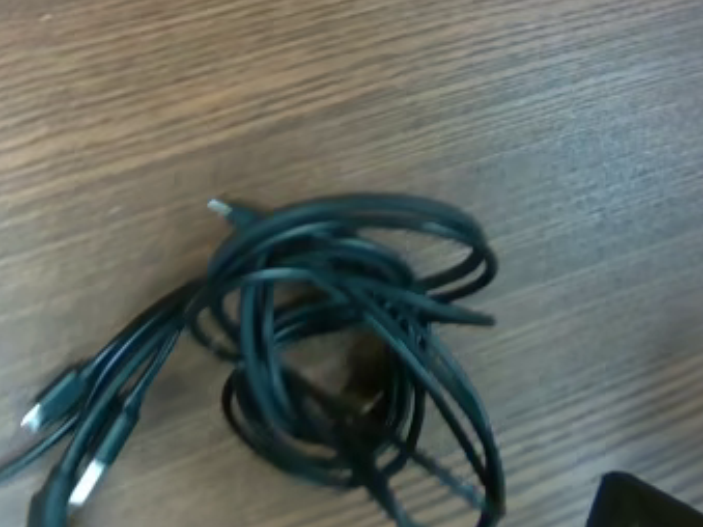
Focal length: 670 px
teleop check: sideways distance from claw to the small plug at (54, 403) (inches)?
Around 2.6 inches to the left.
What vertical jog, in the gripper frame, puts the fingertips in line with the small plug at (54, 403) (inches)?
It's 2.1 inches down.
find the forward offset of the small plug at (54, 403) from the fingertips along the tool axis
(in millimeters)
92 millimeters along the approach axis.
